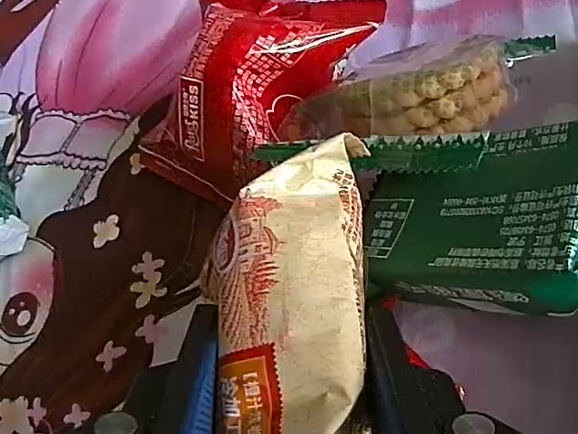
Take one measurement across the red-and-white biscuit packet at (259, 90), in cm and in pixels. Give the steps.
True size: about 6.7 cm
Edge pixels: (219, 201), (291, 2)
Size in pixels = sqrt((291 - 219)^2 + (201 - 2)^2) = 212 px
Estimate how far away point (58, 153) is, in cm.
22.9
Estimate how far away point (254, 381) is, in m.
0.10
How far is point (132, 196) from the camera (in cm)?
20.3
